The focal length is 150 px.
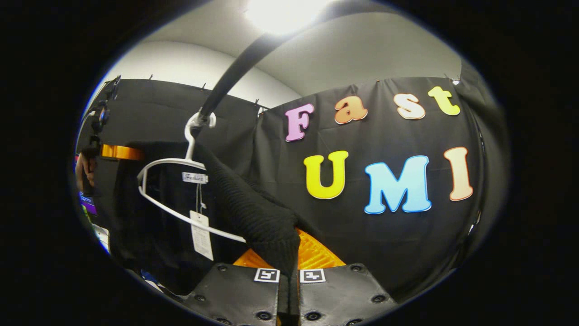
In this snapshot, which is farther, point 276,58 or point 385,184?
point 276,58

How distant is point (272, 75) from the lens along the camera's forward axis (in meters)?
2.400

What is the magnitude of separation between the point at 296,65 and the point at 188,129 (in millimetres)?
2659

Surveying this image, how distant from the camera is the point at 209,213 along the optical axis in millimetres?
176

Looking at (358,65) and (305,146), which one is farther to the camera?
(358,65)

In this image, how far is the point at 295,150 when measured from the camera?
1061 millimetres

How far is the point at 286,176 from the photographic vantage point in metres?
1.036

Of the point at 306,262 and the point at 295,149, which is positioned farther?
the point at 295,149

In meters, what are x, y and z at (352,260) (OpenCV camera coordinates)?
(0.330, 0.573, 0.565)

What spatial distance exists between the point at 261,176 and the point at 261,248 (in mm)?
1098

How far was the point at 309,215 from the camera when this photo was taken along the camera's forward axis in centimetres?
82.2

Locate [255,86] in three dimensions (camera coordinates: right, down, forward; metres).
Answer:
(-0.652, -1.695, 2.287)

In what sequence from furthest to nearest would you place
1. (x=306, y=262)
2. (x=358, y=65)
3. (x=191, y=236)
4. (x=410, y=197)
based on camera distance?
(x=358, y=65), (x=410, y=197), (x=191, y=236), (x=306, y=262)

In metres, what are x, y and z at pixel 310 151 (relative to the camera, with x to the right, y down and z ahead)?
(0.134, -0.110, 0.974)

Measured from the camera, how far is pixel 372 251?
1.711 ft

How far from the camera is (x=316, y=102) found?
3.519ft

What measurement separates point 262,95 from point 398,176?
263.5 centimetres

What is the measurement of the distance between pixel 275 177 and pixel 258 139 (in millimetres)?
460

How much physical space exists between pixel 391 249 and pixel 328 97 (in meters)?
1.235

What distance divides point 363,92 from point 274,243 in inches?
44.60

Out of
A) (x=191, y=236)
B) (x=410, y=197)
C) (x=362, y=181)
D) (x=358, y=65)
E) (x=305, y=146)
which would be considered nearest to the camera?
(x=191, y=236)

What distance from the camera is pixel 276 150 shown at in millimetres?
1188

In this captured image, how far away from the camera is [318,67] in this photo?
1927 millimetres
